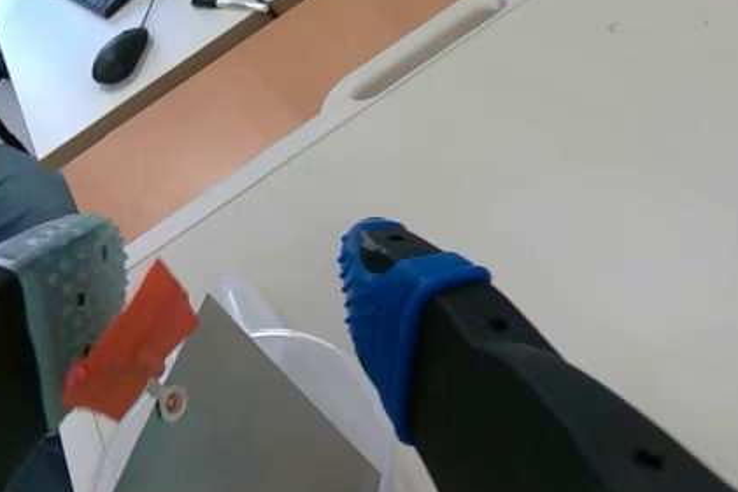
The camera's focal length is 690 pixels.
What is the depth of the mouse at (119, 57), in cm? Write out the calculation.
True size: about 9.8 cm
Endpoints: (96, 80), (146, 31)
Size in pixels = sqrt((146 - 96)^2 + (80 - 31)^2) = 70 px
Distance = focal length * true size / size in pixels = 690 * 9.8 / 70 = 96.6 cm
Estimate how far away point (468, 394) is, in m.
0.075
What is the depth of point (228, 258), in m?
0.356
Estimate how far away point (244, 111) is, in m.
0.782
